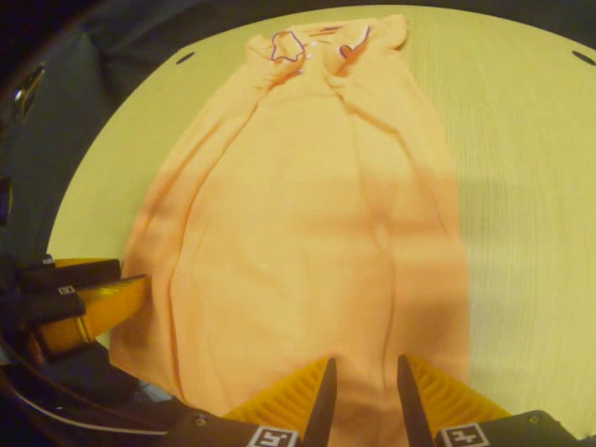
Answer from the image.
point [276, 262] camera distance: 18 centimeters
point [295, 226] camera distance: 18 centimeters
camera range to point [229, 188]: 21 centimeters
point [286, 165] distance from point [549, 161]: 21 centimeters
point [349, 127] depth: 20 centimeters
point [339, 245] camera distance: 17 centimeters
